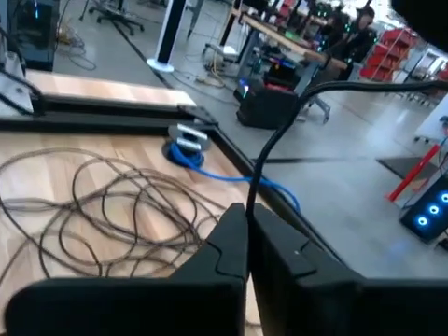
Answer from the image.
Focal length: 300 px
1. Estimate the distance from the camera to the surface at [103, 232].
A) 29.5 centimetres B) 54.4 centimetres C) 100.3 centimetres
A
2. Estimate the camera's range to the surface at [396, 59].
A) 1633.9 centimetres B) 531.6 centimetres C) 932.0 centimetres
B
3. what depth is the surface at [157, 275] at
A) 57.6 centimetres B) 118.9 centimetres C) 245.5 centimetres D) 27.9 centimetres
D
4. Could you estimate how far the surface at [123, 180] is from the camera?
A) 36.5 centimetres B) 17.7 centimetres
A
